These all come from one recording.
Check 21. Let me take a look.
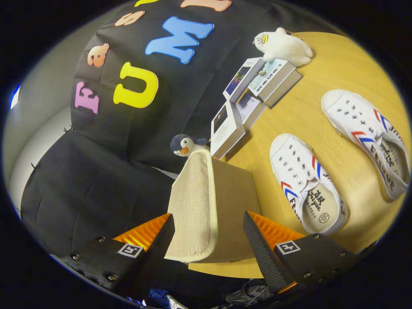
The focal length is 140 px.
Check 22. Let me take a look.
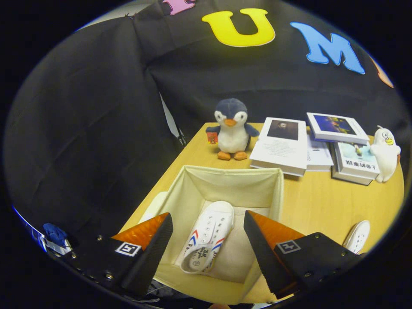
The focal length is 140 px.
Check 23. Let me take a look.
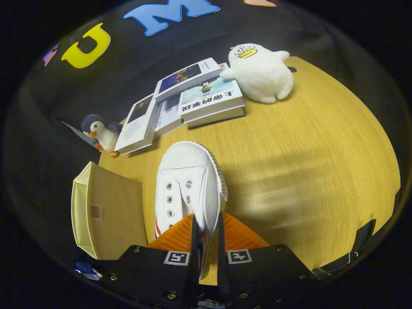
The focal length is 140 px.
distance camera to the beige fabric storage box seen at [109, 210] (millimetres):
240
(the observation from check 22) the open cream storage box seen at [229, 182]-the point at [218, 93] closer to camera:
open cream storage box seen at [229, 182]
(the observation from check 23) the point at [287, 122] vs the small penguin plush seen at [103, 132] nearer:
point at [287, 122]
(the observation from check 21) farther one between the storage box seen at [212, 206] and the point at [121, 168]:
point at [121, 168]
